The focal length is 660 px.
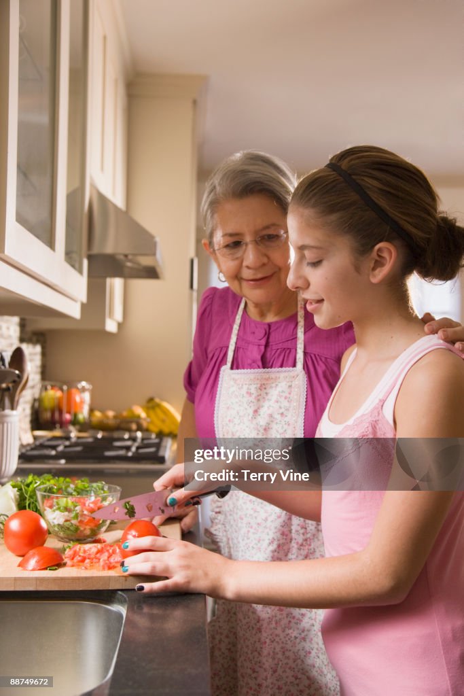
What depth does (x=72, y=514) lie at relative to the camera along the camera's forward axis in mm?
1074

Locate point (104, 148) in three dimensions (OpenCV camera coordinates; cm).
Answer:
(-46, -72, 240)

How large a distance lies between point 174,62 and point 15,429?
2.16 meters

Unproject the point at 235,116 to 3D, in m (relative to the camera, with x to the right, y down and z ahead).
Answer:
(0.02, -1.27, 3.64)

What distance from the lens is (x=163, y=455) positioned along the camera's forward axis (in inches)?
84.1

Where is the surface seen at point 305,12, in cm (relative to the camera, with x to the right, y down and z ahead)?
(28, -127, 250)

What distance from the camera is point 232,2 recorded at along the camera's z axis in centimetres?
246

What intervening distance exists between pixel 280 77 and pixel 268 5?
61 cm

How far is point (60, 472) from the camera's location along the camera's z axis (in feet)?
6.24

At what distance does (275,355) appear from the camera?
1401mm

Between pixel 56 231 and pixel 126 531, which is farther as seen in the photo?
pixel 56 231

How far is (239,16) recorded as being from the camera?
8.39ft

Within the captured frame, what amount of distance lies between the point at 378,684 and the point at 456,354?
0.41 m

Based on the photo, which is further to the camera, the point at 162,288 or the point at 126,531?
the point at 162,288

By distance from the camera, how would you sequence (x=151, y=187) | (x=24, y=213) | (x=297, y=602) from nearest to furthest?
(x=297, y=602), (x=24, y=213), (x=151, y=187)

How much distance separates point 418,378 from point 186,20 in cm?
234

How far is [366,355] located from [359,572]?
0.29m

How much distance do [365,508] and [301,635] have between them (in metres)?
0.54

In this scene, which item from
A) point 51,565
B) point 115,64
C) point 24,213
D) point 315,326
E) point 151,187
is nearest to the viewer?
point 51,565

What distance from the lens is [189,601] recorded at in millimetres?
844

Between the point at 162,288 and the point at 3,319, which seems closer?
the point at 3,319

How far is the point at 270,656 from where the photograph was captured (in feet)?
4.07

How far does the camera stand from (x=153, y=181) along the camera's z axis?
10.4ft
